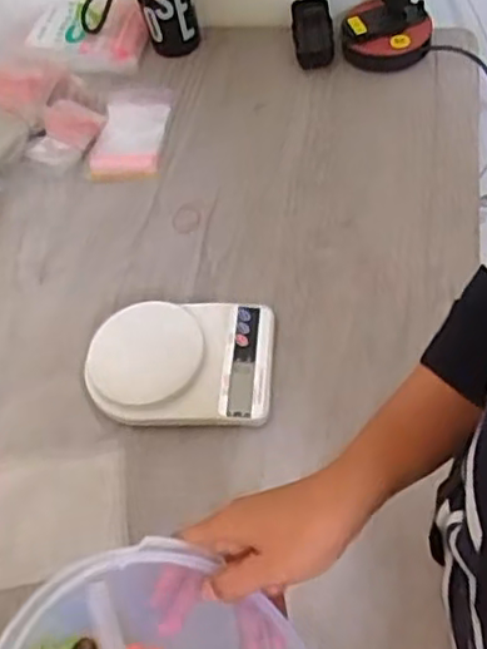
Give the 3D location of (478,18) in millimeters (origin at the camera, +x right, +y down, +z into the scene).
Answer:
(320, -415, 989)

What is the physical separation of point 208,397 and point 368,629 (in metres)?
0.24

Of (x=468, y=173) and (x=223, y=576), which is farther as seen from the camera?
(x=468, y=173)

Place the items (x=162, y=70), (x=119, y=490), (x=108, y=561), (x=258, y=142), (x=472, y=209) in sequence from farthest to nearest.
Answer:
(x=162, y=70) → (x=258, y=142) → (x=472, y=209) → (x=119, y=490) → (x=108, y=561)

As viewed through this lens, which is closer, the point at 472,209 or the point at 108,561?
the point at 108,561

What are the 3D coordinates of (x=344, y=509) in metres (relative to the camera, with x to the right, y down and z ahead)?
(0.063, 0.113, 0.487)

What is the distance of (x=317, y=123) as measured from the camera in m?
0.94

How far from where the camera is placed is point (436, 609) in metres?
0.64

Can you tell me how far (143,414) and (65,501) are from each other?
0.340 ft

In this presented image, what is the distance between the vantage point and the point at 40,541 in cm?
72.7

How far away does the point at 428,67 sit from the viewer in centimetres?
96.2

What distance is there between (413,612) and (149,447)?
0.908 ft

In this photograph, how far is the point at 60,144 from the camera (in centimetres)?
96.8

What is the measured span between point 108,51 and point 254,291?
462mm

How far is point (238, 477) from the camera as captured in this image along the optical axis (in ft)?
2.48

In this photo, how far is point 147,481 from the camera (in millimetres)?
746

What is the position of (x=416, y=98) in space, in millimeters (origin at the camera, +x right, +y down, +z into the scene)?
(218, -285, 934)

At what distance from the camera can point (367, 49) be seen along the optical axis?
0.97 metres

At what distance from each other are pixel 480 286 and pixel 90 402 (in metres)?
0.41

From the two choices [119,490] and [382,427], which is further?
[119,490]

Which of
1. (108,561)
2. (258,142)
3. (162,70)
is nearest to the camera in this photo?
(108,561)

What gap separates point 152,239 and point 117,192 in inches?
3.60

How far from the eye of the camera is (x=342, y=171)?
0.90m
